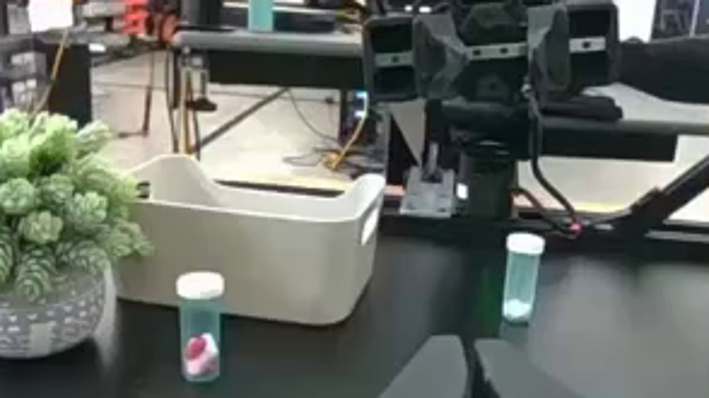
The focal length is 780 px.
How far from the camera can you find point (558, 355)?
0.430 metres

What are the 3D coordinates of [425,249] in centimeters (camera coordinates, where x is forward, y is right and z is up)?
(55.9, 5.2, -3.7)

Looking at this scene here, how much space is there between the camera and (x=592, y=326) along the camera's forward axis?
1.500ft

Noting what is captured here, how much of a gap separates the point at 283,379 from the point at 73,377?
0.339 feet

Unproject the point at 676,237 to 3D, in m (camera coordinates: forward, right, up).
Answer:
(0.601, 0.254, -0.030)

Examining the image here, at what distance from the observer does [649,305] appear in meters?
0.491

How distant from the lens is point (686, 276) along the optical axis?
53.8 centimetres

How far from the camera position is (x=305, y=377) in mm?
391

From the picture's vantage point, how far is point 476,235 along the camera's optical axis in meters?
0.596

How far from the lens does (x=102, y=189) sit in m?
0.467

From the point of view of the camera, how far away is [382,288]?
19.61 inches

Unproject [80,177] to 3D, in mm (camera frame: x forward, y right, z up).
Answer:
(450, -153, 12)

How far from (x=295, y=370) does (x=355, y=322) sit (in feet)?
0.214

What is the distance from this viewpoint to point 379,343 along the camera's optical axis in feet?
1.393
